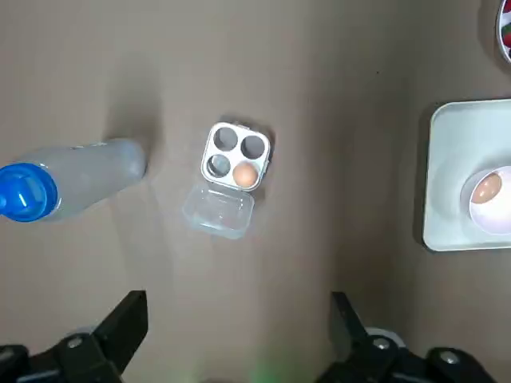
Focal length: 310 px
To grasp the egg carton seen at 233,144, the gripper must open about 4 inches.
